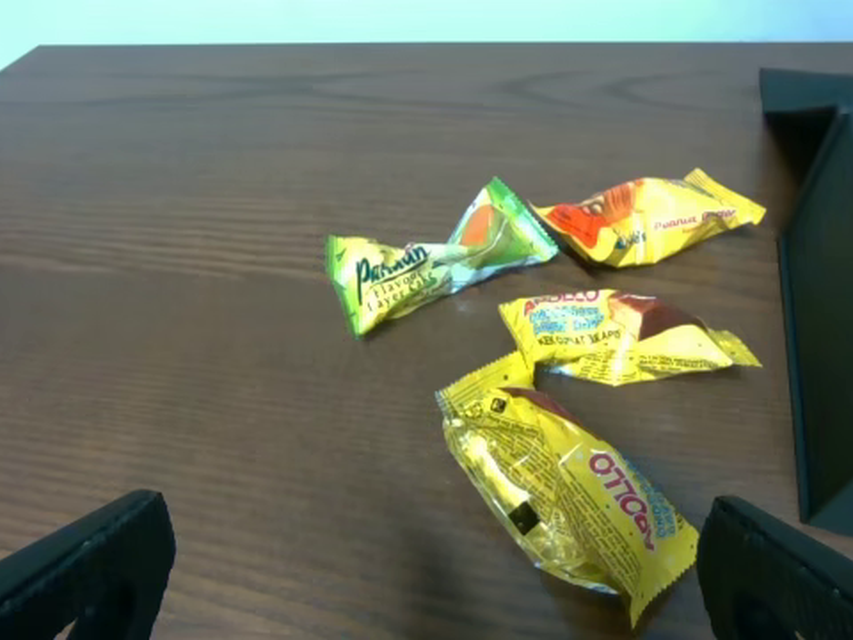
In a camera coordinate system whose z axis points into the scene, would the yellow packet at pixel 597,527 sit at a lower z than the green packet at pixel 388,278?
yes

If the camera's view of one object were obstructed by the other after lining them up, which would be doing the obstructing, the yellow packet at pixel 597,527 or the green packet at pixel 388,278?
the yellow packet

If the image is covered over from the top downward, is the yellow packet at pixel 597,527 hidden before the green packet at pixel 388,278?
no

Would shifting the green packet at pixel 388,278 a little to the left in the picture bring it closer to the Apollo packet at pixel 610,336 there?
no

Scanning this photo from top to bottom, which of the Apollo packet at pixel 610,336 or the yellow packet at pixel 597,527 do you reach last?
the yellow packet

If this photo were rotated a quarter turn anticlockwise, which part would the Apollo packet at pixel 610,336 end up in, top or bottom?
top

